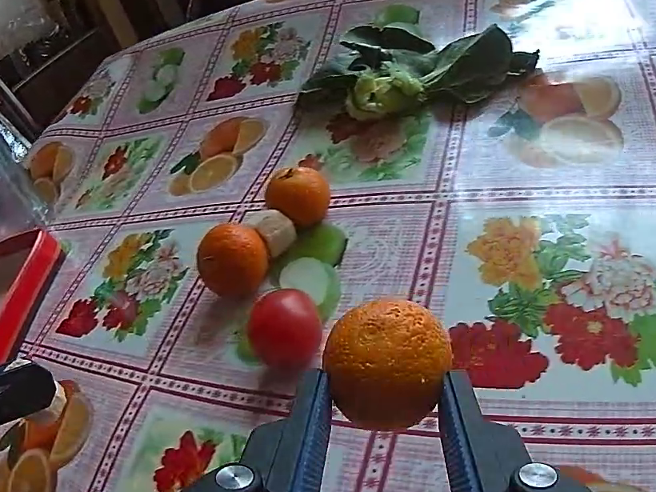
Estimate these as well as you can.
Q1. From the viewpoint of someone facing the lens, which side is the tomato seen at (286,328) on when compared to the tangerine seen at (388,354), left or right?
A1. right

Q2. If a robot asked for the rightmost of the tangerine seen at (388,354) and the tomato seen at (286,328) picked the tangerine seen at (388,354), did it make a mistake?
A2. no

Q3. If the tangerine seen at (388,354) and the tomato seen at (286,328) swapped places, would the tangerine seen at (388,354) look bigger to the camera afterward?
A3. no

